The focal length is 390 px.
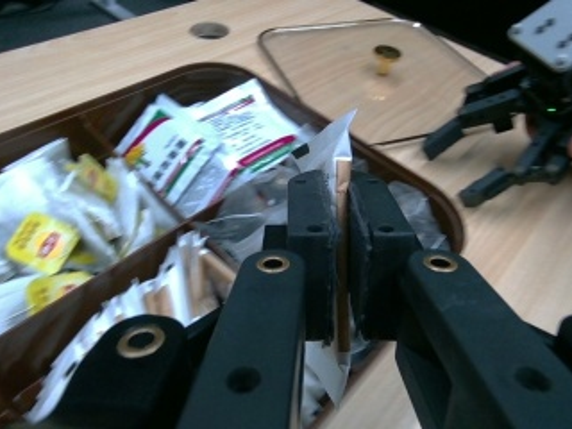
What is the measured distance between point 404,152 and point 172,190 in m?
0.22

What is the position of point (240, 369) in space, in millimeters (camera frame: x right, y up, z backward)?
(-6, -21, -54)

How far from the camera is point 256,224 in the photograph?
22.3cm

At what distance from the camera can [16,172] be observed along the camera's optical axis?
0.791 ft

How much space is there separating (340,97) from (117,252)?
0.29 metres

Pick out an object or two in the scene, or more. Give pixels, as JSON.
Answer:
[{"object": "thin packet", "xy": [329, 152]}]

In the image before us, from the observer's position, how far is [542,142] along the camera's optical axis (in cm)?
28.4

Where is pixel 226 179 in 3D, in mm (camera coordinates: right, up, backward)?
(-39, 23, -260)

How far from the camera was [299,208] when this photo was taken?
0.10m

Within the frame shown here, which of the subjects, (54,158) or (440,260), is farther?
(54,158)

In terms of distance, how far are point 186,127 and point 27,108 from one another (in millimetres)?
197

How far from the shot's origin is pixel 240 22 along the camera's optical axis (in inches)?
20.52

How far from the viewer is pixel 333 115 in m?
0.40

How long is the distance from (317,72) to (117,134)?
24.4cm

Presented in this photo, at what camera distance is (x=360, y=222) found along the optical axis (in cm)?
9.1

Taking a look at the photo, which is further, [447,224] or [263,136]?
[263,136]

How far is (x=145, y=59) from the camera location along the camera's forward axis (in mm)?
441

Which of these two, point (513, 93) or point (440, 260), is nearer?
point (440, 260)
